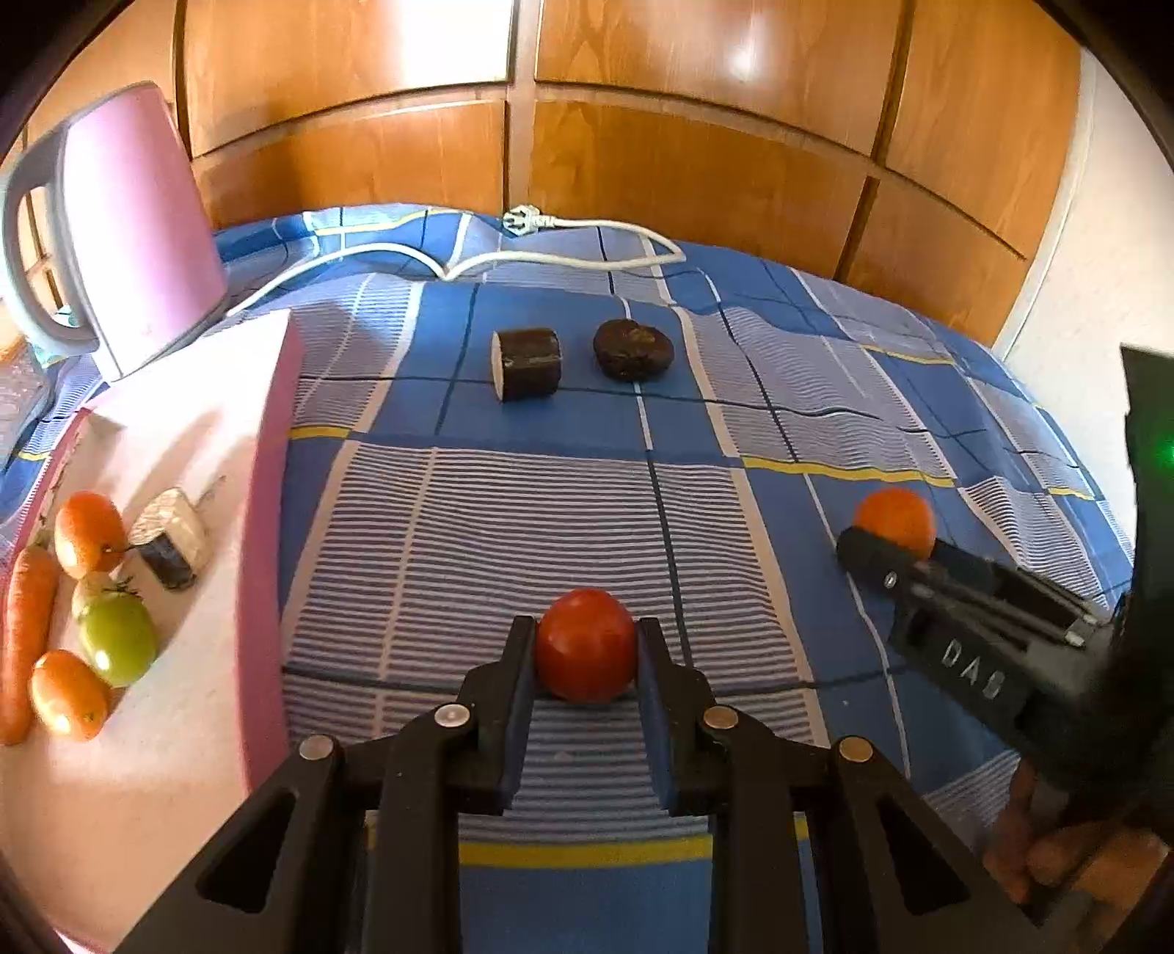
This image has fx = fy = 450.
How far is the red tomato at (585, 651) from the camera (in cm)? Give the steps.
Real span ≈ 3.0 cm
Opposite edges: (585, 588), (585, 704)
Apparent span = 704 - 588 = 116 px
Depth = focal length · real span / apparent span = 450 · 3.0 / 116 = 11.6 cm
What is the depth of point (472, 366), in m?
0.220
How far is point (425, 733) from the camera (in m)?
0.070
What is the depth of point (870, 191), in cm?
32.8
